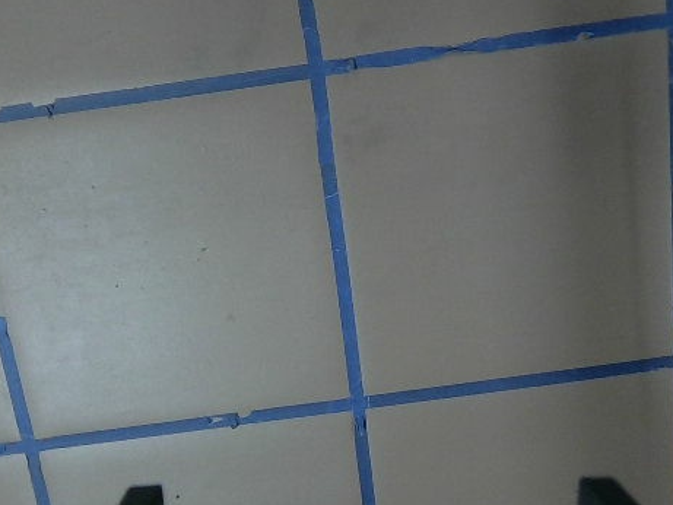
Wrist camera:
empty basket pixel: Not in the image.
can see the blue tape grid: Yes.
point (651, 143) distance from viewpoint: 47 cm.
